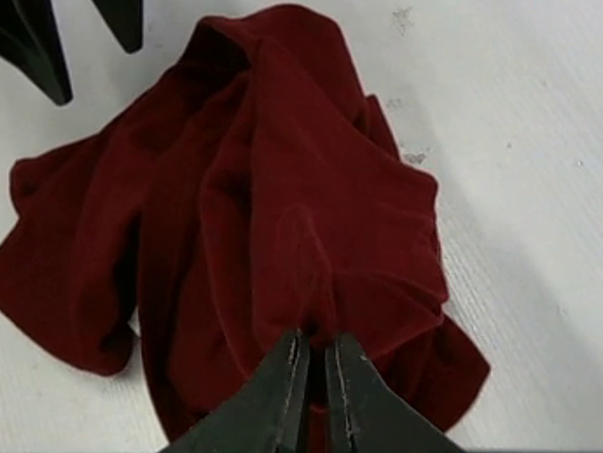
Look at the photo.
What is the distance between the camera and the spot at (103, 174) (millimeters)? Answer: 377 millimeters
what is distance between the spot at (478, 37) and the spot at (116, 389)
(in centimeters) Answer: 29.8 centimeters
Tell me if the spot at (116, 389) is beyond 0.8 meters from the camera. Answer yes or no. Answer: no
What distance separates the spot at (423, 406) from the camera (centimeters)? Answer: 34.2 centimeters
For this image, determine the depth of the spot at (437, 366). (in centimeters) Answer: 34.2 centimeters
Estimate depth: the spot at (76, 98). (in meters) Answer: 0.459 meters
